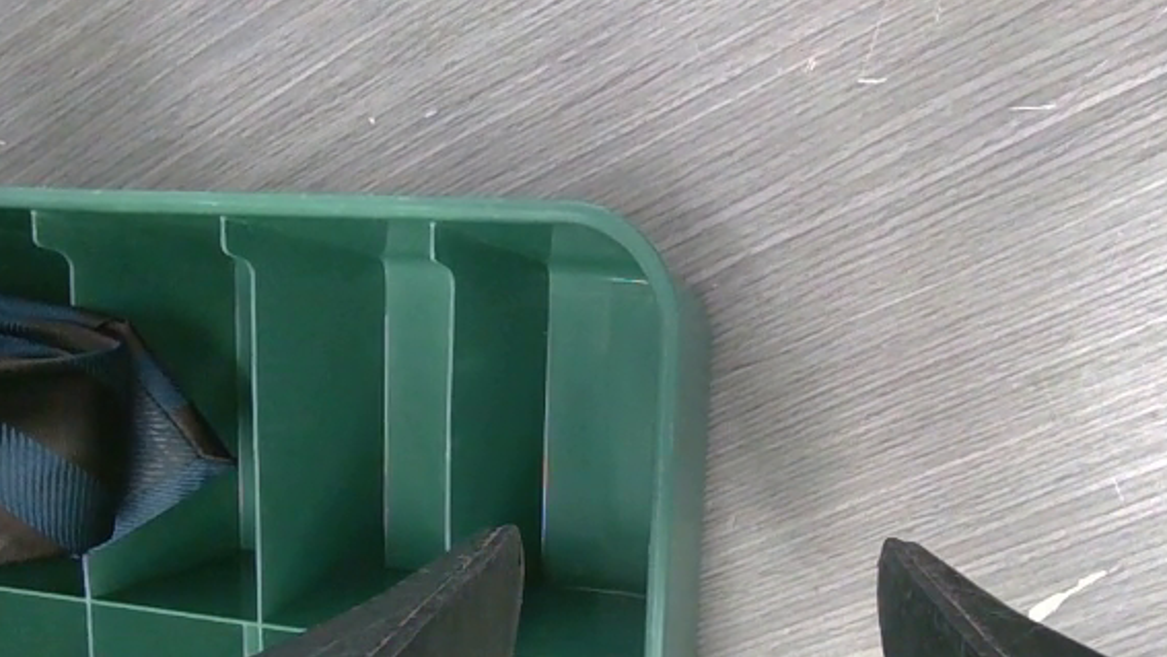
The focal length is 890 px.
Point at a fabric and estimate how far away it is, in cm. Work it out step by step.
Pixel: (23, 382)
Opposite edges: (32, 303), (32, 559)
Apparent size = 559 − 303 = 256 px
True size ≈ 6.8 cm
Distance = focal length × true size / apparent size = 890 × 6.8 / 256 = 23.6 cm
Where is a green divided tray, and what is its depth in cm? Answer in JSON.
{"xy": [315, 322], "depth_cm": 27.2}
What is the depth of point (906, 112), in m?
0.27
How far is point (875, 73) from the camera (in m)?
0.27
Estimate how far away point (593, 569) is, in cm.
30.4
